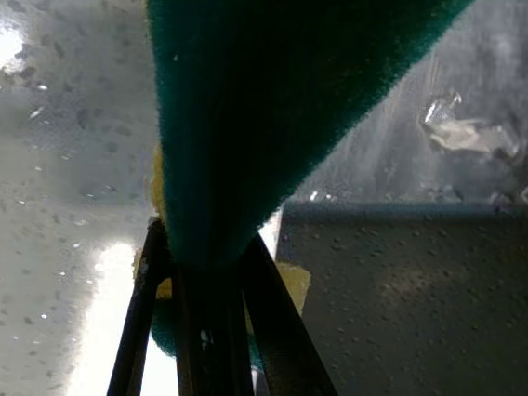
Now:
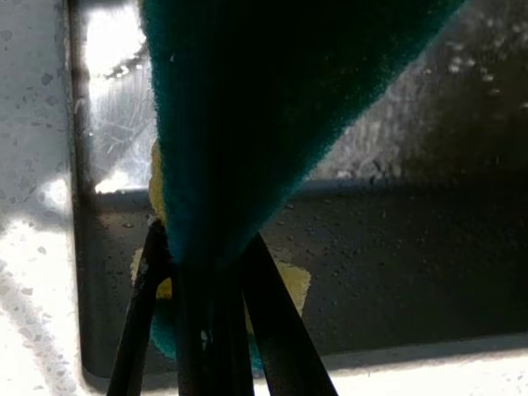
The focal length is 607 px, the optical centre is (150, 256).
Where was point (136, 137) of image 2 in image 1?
hidden
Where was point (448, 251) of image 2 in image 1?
out of view
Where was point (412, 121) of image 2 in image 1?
out of view
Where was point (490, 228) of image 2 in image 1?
out of view
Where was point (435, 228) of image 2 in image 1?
out of view
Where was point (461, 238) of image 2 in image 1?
out of view
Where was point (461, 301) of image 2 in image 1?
out of view
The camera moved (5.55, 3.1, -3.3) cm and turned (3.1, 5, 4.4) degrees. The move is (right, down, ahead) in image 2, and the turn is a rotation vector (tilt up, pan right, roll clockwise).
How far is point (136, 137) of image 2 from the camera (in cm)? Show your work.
In image 1: hidden, so can't triangulate
Depth ≈ 46.2 cm
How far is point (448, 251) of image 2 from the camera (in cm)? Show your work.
In image 1: out of view, so can't triangulate
Depth ≈ 41.4 cm
